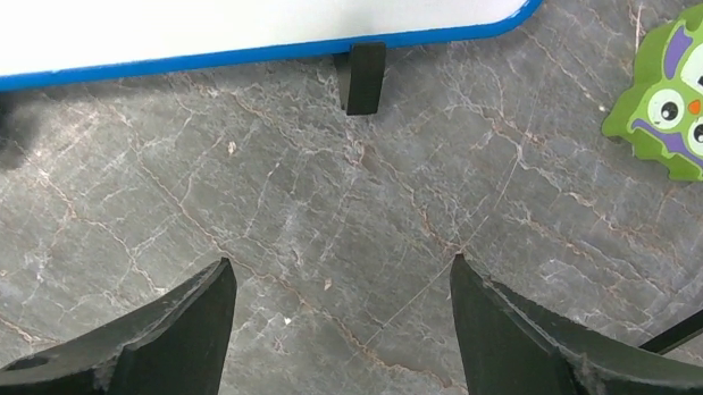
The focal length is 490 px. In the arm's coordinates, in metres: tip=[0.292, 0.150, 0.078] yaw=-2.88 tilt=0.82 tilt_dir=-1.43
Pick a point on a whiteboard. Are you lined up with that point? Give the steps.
Whiteboard: at (5, 15)
Where the gripper would land if lowered straight down: (323, 240)
Gap right in the image ≈ -0.110 m
Gap up in the image ≈ 0.082 m
Image right, in the arm's axes = (cos(yaw), sin(yaw)) = (cos(-2.88), sin(-2.88)) = (-0.966, -0.259)
Image up, in the arm's axes = (-sin(yaw), cos(yaw)) = (0.259, -0.966)
Move = gap right × image right + gap up × image up = -0.110 × (-0.966, -0.259) + 0.082 × (0.259, -0.966) = (0.127, -0.051) m
Target = tip + move = (0.292, 0.150) + (0.127, -0.051) = (0.419, 0.099) m
Distance to move = √(0.127² + (-0.051)²) = 0.137 m
Lined up (within 0.02 m)? 0.137 ≥ 0.02, so no
